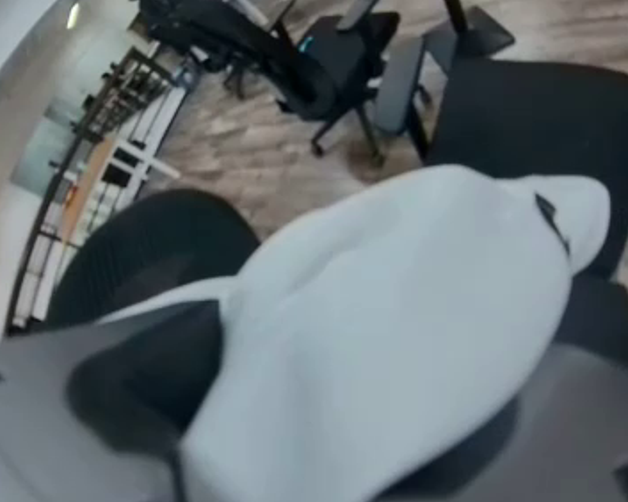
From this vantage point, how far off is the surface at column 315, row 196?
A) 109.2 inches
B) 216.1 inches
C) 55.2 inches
C
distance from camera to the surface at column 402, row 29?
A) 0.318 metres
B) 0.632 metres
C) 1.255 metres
C
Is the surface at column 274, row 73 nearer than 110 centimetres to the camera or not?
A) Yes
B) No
A
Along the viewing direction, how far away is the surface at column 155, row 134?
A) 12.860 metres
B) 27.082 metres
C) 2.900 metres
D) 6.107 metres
C
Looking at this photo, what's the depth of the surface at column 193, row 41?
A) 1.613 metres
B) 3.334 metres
A
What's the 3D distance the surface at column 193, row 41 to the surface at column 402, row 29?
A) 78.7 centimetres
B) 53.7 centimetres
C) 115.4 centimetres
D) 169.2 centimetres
D
